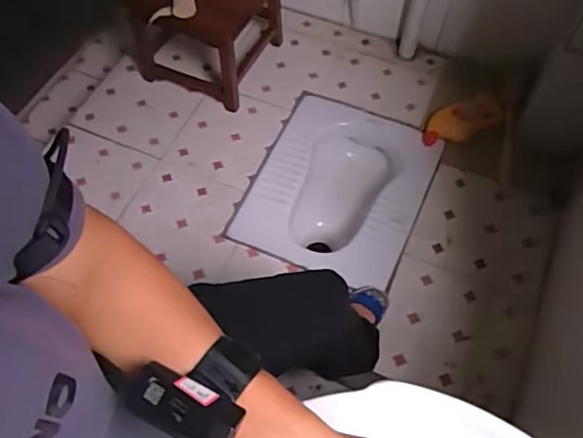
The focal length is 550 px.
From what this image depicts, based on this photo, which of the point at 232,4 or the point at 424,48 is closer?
the point at 232,4

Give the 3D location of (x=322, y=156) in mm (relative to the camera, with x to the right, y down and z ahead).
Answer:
(86, -178, 1556)

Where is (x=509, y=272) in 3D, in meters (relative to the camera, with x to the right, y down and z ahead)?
(0.513, 0.125, 1.303)

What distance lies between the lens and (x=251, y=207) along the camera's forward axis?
4.541 ft

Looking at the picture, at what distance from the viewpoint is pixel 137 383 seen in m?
0.335

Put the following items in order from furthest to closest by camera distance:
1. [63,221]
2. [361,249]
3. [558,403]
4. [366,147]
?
[366,147], [361,249], [558,403], [63,221]

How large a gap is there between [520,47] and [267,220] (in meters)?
0.761

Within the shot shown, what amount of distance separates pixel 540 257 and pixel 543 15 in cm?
56.7

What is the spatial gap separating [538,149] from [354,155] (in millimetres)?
471

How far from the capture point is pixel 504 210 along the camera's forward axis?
1.390m

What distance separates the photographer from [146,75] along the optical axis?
1.540 meters

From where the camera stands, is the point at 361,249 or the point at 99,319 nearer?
the point at 99,319

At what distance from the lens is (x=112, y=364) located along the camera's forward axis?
1.156 ft

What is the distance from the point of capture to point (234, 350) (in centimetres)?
38.5

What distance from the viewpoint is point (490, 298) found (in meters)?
1.271

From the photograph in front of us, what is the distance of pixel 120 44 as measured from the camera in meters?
1.815

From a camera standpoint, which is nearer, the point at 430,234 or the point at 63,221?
the point at 63,221

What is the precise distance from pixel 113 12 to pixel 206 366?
1.705 meters

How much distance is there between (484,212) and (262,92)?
2.223ft

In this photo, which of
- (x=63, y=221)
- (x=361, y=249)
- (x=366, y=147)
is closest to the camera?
(x=63, y=221)

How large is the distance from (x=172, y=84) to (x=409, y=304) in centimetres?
87.7

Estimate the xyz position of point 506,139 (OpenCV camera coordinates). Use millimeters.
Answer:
(557, -207, 1437)

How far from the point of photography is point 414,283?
4.225 feet
